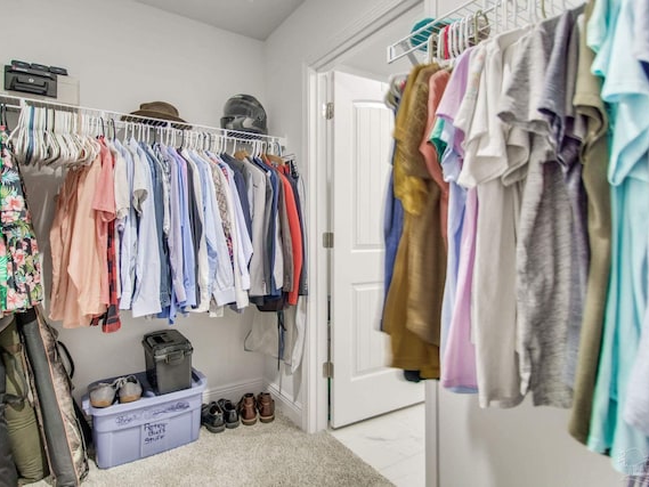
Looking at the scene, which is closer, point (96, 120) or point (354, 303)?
point (96, 120)

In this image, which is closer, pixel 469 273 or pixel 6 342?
pixel 469 273

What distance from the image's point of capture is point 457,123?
2.38ft

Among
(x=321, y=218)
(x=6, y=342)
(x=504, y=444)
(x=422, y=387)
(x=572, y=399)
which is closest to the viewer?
(x=572, y=399)

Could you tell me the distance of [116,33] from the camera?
219cm

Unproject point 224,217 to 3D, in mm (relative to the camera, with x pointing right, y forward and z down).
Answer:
(-540, 1940, -141)

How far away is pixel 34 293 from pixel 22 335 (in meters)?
0.32

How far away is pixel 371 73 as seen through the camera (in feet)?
8.62

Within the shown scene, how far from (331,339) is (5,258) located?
167 cm

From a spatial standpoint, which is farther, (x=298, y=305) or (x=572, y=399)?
(x=298, y=305)

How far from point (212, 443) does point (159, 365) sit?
56cm

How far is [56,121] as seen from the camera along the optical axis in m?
1.69

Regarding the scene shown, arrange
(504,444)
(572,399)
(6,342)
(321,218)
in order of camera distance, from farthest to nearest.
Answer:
(321,218) → (6,342) → (504,444) → (572,399)

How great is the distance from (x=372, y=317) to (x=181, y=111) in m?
1.89

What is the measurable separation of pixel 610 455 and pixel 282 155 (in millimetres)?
2238

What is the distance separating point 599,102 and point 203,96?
2.43 meters

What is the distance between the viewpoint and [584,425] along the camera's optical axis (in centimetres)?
59

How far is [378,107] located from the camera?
242cm

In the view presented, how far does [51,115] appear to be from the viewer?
1670 mm

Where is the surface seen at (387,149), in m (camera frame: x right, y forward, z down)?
(0.43, 2.48, -0.64)

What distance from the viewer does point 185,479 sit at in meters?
1.75

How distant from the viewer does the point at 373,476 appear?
71.0 inches

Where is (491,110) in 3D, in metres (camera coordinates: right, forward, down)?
(0.32, 0.70, -0.26)
